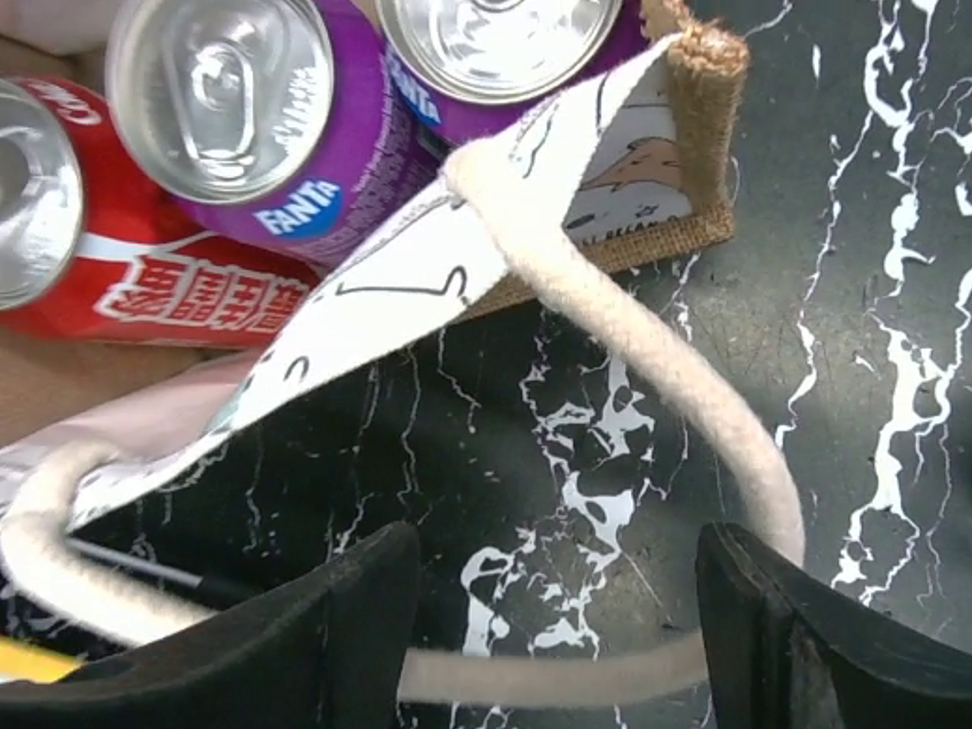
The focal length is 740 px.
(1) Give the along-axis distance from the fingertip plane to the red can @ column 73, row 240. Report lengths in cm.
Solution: 6.8 cm
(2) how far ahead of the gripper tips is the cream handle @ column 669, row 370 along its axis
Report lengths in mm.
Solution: 17 mm
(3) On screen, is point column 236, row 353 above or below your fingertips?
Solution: Above
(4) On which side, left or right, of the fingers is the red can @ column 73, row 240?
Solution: Left
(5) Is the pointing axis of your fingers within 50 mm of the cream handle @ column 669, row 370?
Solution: Yes
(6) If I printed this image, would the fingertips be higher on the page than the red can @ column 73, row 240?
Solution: No
